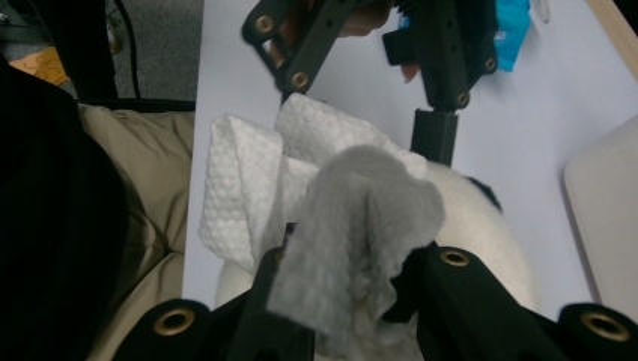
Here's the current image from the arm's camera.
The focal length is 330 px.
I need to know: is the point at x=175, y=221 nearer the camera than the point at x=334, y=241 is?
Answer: Nope.
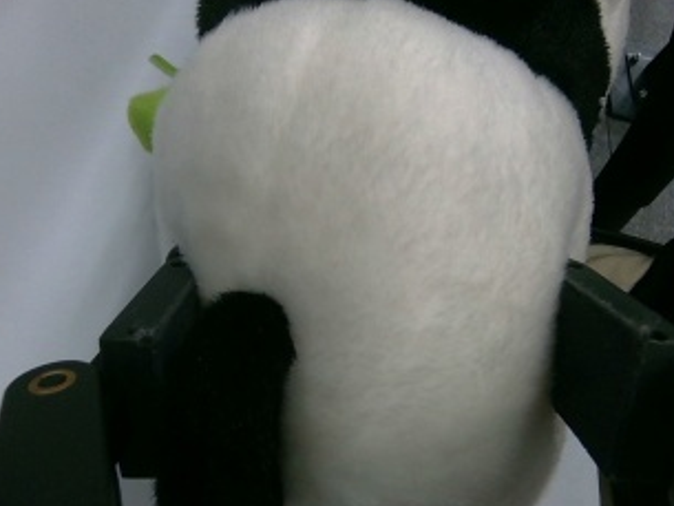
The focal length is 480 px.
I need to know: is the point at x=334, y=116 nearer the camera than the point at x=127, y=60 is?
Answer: Yep.
